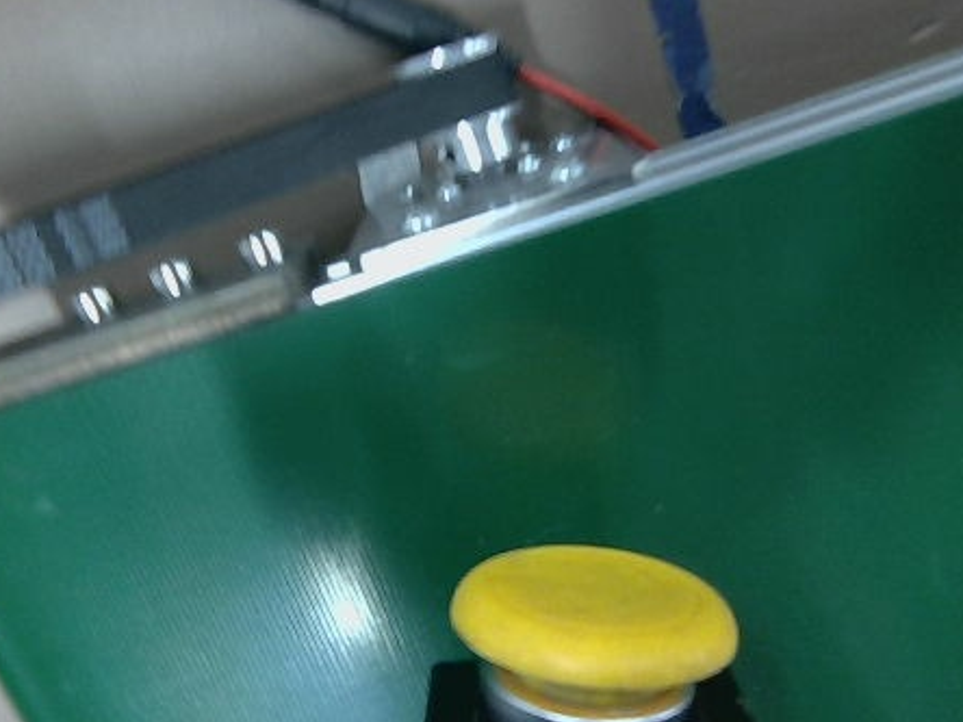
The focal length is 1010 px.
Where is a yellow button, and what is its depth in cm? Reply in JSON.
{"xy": [591, 623], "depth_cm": 13.6}
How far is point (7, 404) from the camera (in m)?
0.158
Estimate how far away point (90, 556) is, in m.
0.167
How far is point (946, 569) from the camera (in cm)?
17.7
